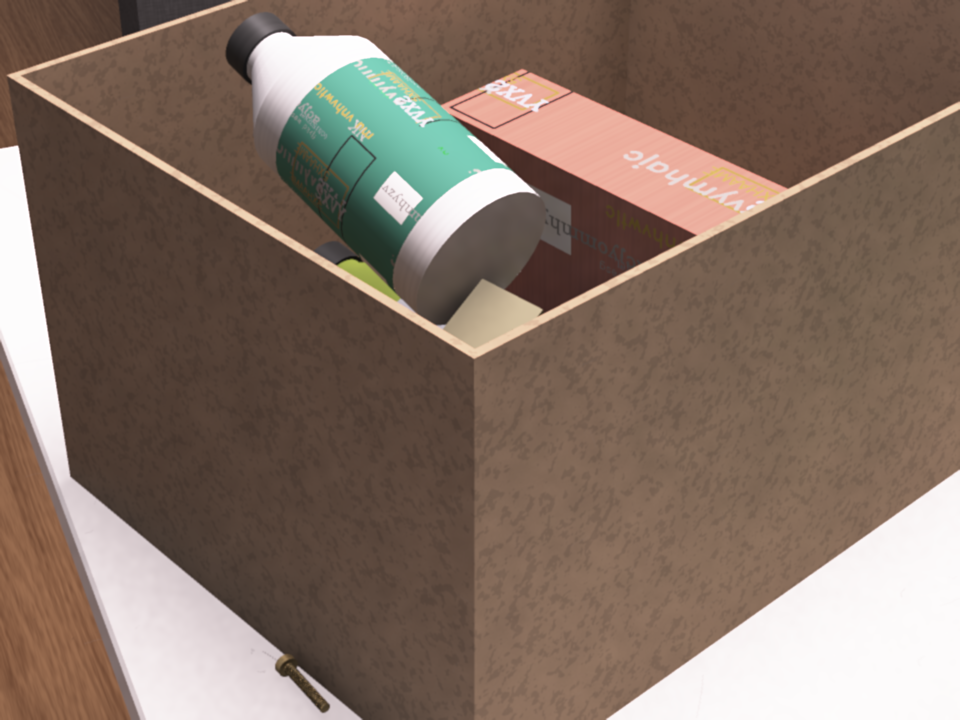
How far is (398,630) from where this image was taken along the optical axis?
2.347 feet

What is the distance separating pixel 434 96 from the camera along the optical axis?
97.0cm

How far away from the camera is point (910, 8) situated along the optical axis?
0.905m

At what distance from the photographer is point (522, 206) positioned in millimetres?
728

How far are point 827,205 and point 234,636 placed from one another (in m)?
0.324

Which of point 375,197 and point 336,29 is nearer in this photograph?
point 375,197

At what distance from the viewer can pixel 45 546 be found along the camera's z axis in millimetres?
2243

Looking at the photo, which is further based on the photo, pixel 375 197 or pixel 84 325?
pixel 84 325

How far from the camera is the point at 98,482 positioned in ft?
2.902

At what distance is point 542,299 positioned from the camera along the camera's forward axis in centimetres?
90.2

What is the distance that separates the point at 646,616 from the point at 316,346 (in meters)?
0.190

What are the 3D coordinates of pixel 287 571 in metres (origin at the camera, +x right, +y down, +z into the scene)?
(-0.082, 0.090, 0.768)

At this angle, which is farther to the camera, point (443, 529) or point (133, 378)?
point (133, 378)

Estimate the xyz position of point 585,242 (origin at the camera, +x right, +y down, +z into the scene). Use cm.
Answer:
(5.0, -5.6, 85.7)

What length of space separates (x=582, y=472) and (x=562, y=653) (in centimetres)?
8.8

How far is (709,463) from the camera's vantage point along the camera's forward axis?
0.740 meters

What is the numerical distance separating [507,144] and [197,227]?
0.209 metres
